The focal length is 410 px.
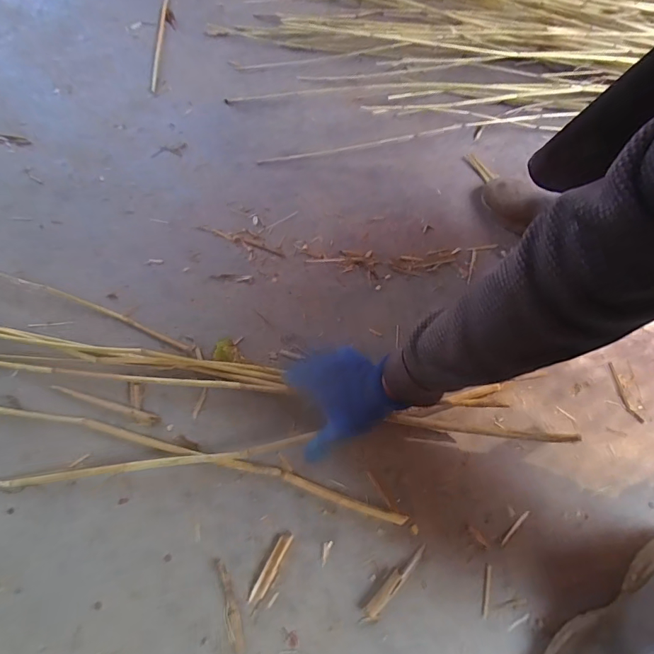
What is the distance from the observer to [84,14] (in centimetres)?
100.8

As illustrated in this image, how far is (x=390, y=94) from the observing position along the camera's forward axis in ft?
2.624

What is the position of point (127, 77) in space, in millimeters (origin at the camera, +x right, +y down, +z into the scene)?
(-437, -546, 894)

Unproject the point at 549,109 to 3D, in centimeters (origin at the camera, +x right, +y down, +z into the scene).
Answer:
(44.3, -43.3, 81.3)

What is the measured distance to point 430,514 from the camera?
54.2cm

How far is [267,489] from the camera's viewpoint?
56.1 centimetres

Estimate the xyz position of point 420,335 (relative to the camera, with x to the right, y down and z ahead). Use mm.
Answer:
(95, 8, 415)

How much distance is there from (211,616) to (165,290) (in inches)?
18.49

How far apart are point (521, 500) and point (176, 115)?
3.057 feet

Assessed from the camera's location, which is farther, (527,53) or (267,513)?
(527,53)

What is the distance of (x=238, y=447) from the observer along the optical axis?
23.09 inches

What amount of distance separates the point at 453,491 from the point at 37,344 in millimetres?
644

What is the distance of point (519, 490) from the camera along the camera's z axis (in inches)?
21.94

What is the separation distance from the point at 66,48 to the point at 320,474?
111.4 centimetres

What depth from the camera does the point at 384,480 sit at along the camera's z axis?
56.4 centimetres

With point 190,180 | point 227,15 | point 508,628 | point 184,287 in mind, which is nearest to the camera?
point 508,628

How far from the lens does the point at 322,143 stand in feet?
2.632

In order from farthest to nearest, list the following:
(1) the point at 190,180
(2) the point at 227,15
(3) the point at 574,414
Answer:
1. (2) the point at 227,15
2. (1) the point at 190,180
3. (3) the point at 574,414

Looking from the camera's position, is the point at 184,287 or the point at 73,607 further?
the point at 184,287

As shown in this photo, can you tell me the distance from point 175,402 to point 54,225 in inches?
16.51

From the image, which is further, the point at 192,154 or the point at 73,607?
the point at 192,154

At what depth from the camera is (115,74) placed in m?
0.904

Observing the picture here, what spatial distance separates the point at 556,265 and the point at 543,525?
0.405 metres
